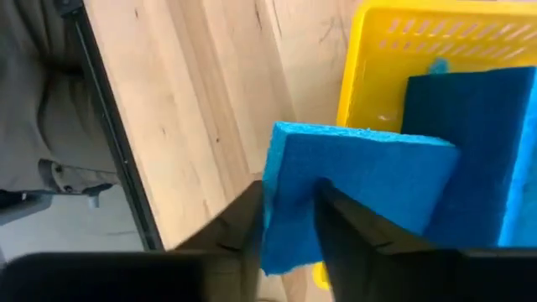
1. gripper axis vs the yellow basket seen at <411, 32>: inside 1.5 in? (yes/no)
No.
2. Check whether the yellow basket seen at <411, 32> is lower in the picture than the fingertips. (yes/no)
No.
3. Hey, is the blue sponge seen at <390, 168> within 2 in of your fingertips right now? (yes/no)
Yes.
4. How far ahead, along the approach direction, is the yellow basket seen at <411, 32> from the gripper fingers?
2.4 in.
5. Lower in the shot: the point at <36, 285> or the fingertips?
The point at <36, 285>.
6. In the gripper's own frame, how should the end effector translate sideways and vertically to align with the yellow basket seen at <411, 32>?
Right 2.6 in; up 2.5 in.
